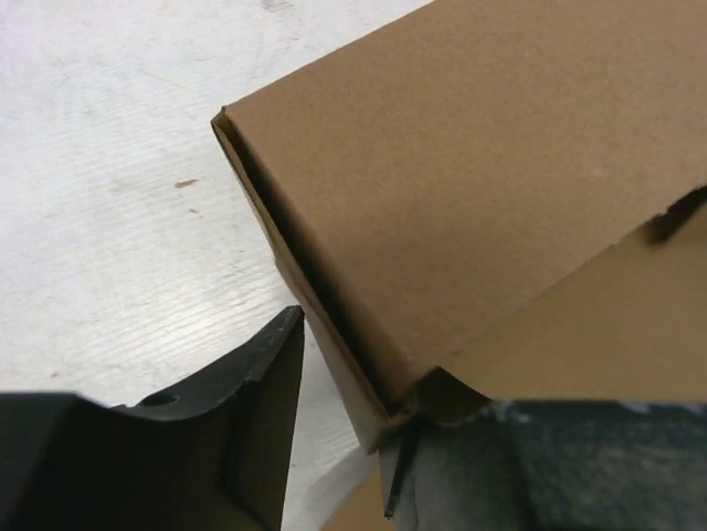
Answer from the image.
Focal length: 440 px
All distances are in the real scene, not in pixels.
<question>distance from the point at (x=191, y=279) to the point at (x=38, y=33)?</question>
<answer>about 6.8 in</answer>
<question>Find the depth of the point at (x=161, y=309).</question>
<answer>about 9.3 in</answer>
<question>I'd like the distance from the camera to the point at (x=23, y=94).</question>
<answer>about 9.7 in</answer>
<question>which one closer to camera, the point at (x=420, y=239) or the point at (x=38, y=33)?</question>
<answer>the point at (x=420, y=239)</answer>
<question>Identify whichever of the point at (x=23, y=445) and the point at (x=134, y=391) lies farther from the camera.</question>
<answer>the point at (x=134, y=391)</answer>
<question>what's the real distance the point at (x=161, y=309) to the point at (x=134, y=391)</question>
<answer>about 1.8 in</answer>
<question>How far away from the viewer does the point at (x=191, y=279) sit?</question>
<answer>about 9.5 in</answer>
